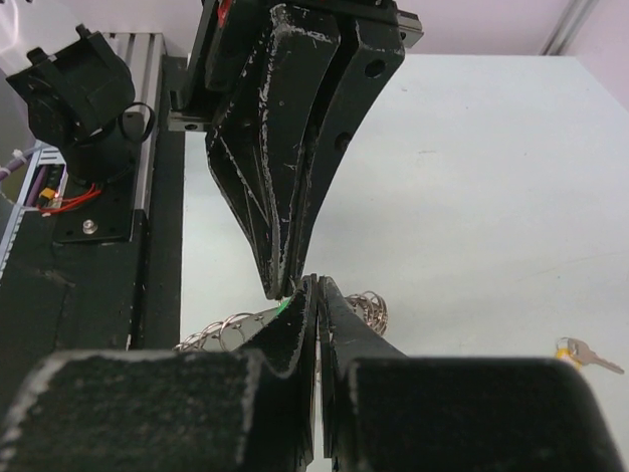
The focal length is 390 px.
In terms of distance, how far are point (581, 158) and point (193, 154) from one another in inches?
20.85

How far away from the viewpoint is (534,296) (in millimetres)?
404

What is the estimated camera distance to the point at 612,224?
0.475 m

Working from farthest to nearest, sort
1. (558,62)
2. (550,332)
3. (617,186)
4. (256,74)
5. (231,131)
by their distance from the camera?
(558,62) → (617,186) → (550,332) → (231,131) → (256,74)

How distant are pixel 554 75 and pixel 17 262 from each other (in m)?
0.818

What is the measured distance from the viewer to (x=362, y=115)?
159 millimetres

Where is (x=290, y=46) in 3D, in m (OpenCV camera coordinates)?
(-0.007, -0.060, 0.125)

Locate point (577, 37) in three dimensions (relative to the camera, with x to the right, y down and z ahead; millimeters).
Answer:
(482, -364, 708)

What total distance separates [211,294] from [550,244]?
0.381m

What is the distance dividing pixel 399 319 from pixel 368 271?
59 mm

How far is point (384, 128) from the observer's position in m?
0.544

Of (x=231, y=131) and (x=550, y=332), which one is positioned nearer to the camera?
(x=231, y=131)

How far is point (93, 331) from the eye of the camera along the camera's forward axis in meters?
0.342

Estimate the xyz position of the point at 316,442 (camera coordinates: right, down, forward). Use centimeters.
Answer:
(0.0, 5.2, 9.8)

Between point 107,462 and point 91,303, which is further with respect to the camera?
point 91,303

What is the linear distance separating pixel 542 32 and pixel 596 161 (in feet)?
1.090

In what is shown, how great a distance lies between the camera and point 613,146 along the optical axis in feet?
1.869

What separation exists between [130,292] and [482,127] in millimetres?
508

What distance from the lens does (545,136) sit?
1.863ft

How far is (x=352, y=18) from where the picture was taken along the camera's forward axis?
13.2 cm

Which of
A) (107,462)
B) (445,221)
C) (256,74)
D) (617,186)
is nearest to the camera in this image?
(107,462)

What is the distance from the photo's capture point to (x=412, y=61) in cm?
65.4

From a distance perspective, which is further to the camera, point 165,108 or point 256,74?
point 165,108
